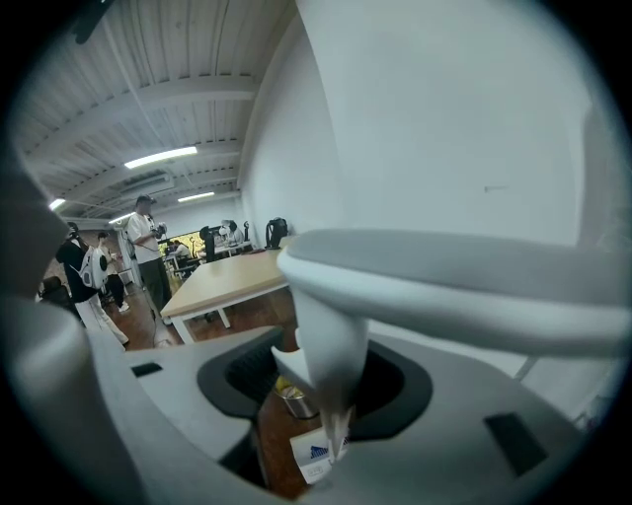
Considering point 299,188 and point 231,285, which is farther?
point 299,188

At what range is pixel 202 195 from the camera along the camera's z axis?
377.4cm

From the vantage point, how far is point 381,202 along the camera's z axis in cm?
34.2

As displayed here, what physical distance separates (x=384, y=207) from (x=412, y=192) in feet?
0.26

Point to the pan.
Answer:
[300, 405]

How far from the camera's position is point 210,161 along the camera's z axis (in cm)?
309.7

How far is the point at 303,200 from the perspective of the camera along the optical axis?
1.17 metres

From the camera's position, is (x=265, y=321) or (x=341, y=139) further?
(x=265, y=321)

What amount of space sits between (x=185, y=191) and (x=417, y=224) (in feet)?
18.50

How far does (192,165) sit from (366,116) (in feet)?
15.22

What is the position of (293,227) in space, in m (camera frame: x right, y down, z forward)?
(-0.211, -0.234, 1.485)

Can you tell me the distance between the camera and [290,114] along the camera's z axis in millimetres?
984

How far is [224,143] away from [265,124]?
186.6 cm

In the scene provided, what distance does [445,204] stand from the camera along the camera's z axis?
0.22m

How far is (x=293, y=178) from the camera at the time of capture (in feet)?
4.01

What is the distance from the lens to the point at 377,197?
13.70 inches

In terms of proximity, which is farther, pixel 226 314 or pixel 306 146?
pixel 226 314

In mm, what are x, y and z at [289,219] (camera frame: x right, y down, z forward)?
(-258, -322, 1516)
